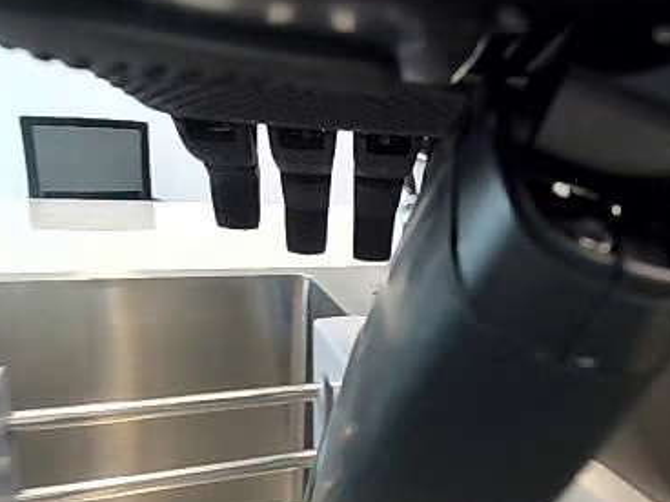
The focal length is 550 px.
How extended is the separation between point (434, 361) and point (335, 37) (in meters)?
0.035

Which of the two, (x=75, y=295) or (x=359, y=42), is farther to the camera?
(x=75, y=295)

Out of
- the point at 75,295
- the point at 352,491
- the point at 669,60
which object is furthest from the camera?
the point at 75,295

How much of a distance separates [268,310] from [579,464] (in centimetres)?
28.2

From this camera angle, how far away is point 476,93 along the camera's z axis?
58mm

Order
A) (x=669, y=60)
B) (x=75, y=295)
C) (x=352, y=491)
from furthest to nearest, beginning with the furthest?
(x=75, y=295)
(x=352, y=491)
(x=669, y=60)

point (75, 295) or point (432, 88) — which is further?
point (75, 295)

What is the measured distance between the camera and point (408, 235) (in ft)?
0.221

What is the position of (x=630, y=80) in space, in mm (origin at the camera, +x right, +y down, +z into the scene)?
(27, -16, 49)

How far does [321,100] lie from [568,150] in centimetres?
3.1

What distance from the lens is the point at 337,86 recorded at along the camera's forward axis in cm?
6.3

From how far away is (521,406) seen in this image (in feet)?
0.194

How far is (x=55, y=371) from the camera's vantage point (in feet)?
1.048

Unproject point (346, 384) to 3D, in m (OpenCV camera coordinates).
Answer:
(0.002, 0.019, 0.080)

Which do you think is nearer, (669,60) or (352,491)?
(669,60)

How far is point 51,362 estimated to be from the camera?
0.319m

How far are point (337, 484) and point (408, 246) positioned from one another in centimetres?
3.7

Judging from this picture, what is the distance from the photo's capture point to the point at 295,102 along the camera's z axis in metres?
0.070

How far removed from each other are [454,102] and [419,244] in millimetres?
19

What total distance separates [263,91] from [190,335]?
0.924ft

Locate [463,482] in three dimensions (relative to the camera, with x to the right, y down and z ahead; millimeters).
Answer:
(16, 29, 68)

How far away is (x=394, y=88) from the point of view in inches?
2.45

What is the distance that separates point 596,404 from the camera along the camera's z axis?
2.27 inches
